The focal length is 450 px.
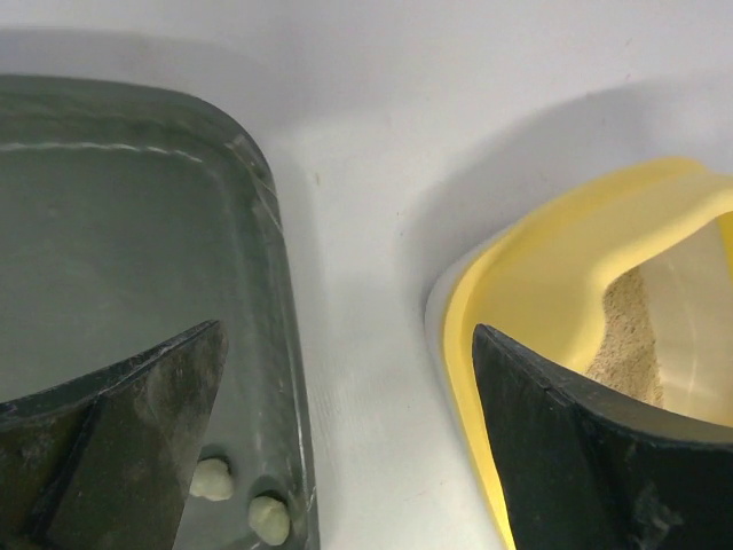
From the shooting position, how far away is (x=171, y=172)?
0.290 meters

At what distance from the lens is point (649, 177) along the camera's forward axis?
285 mm

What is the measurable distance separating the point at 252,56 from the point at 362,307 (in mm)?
195

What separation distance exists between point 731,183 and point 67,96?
1.258 ft

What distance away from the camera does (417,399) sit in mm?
381

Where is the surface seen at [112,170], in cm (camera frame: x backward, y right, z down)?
(-27.8, -15.8, -6.7)

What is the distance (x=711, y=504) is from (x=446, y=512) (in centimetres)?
38.8

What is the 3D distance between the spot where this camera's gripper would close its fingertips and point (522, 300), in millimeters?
132

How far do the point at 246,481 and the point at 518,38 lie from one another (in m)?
0.415

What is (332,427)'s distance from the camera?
35.6 centimetres

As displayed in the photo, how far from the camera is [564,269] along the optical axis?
24.5 centimetres

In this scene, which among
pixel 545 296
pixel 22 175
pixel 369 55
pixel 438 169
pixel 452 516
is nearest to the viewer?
pixel 545 296

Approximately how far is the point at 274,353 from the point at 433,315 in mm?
118

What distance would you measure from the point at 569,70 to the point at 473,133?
0.116 metres

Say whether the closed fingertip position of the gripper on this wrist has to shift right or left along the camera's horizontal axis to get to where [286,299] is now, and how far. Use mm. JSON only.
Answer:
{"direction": "left", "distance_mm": 49}

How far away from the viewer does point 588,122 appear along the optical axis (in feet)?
1.336

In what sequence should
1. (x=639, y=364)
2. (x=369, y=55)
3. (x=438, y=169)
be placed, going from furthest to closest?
(x=639, y=364), (x=438, y=169), (x=369, y=55)

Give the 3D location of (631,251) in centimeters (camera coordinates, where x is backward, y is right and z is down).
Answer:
(-25.0, 15.0, -1.5)

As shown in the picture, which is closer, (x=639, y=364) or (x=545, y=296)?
(x=545, y=296)

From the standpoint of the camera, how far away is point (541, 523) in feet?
0.349

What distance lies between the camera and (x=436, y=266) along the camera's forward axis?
0.370 metres

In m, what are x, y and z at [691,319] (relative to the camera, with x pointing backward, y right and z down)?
(-0.415, 0.305, 0.038)

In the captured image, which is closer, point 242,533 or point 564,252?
point 564,252

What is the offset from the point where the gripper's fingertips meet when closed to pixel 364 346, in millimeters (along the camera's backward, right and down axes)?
(-208, -2, 36)

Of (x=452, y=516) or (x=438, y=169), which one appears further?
(x=452, y=516)

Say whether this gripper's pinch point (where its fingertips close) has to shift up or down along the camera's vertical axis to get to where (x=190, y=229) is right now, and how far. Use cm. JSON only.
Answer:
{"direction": "up", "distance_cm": 5.1}

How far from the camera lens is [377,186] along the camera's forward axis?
34.4cm
